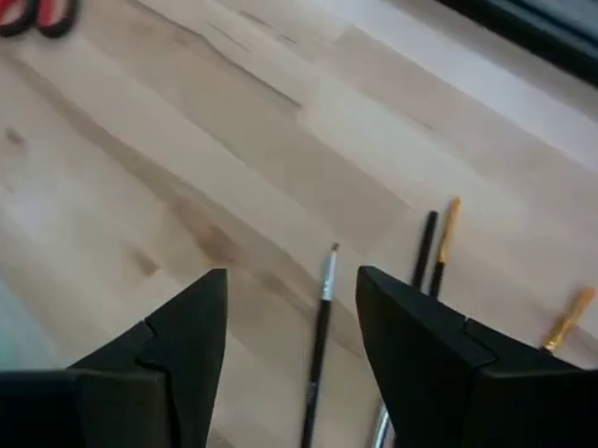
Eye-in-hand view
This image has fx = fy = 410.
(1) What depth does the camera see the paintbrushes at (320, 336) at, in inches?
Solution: The depth is 9.4 in.
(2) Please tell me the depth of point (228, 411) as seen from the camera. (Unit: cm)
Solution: About 23.0 cm.
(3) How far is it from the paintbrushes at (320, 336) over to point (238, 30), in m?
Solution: I'd say 0.227 m.
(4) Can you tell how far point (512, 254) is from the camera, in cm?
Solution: About 25.3 cm from the camera.
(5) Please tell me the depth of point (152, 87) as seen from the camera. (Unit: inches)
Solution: Point (152, 87) sits about 11.4 in away.
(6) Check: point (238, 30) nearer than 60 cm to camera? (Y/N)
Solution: Y
